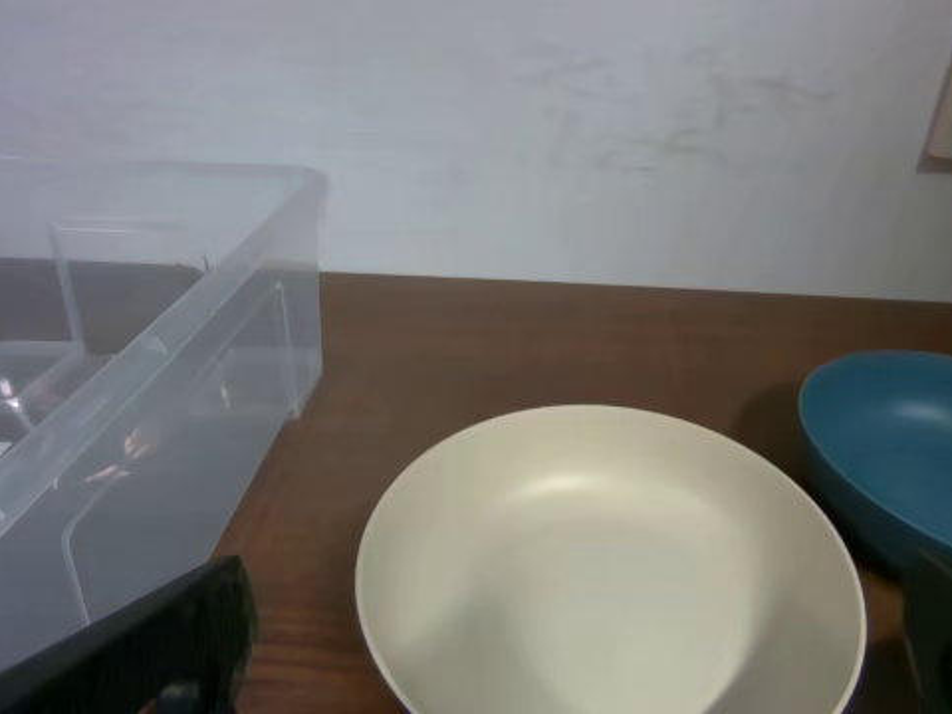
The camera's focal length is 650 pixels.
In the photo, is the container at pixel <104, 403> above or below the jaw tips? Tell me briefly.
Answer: In the photo, the container at pixel <104, 403> is above the jaw tips.
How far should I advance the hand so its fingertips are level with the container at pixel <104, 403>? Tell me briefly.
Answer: 9.5 centimetres ahead.
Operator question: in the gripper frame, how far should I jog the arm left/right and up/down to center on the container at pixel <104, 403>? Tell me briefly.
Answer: Move the gripper 13.8 centimetres left and 2.1 centimetres down.
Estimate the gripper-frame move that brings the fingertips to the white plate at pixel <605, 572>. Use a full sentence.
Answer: The gripper should go 2.0 centimetres right, 15.6 centimetres down and 17.0 centimetres forward.
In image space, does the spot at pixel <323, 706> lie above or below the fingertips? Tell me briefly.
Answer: In the image, the spot at pixel <323, 706> is below the fingertips.
